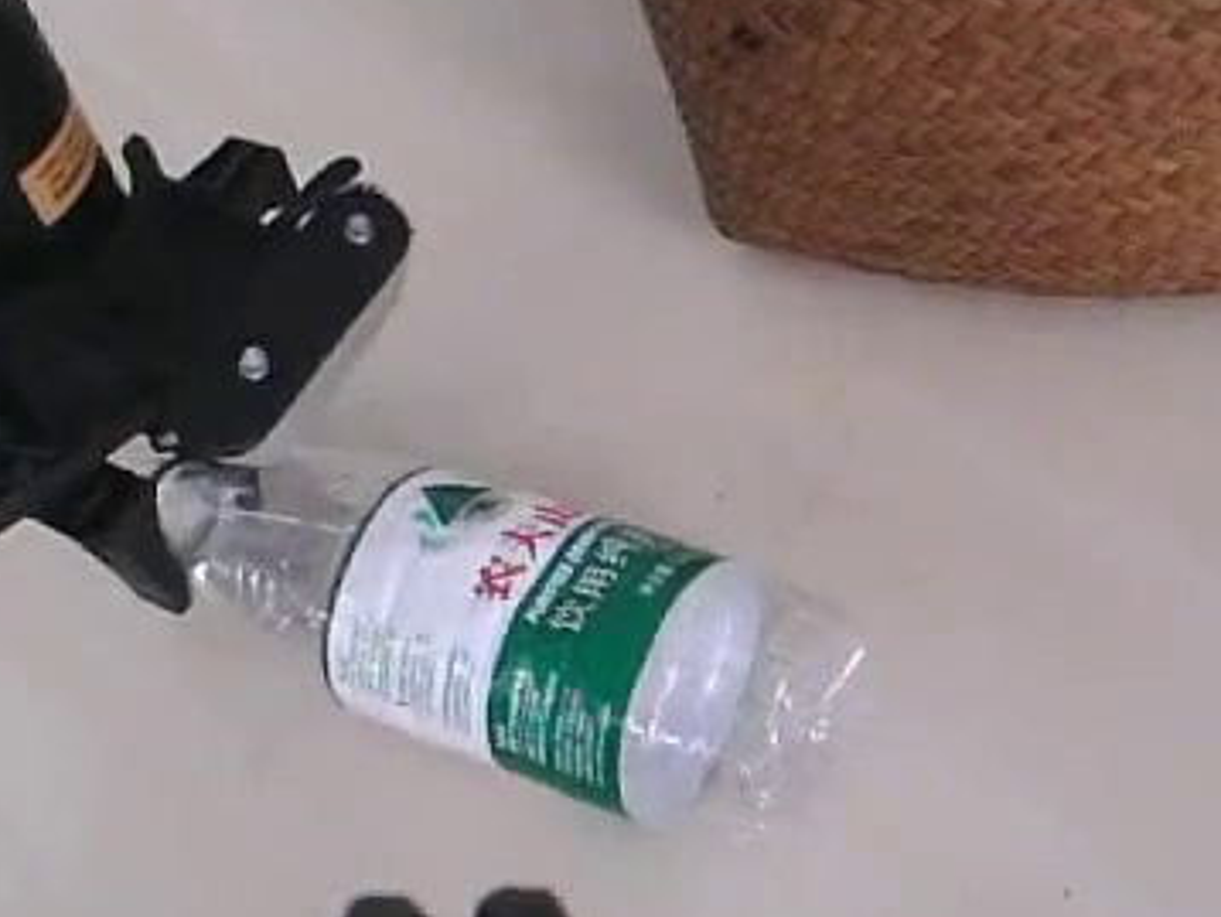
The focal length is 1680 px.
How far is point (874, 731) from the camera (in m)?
0.414
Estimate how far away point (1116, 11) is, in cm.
35.9
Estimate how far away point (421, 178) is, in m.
0.590
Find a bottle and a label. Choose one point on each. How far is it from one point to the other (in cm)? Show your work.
Bottle: pixel (605, 659), depth ≈ 37.5 cm
Label: pixel (499, 618), depth ≈ 39.0 cm
Gap in the image plane ≈ 2.5 cm
Depth gap = 39.0 - 37.5 = 1.5 cm
Distance = √(gap in the image plane² + depth gap²) = √(2.5² + 1.5²) = 2.9 cm
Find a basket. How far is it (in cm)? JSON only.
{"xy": [1021, 52], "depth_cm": 37.3}
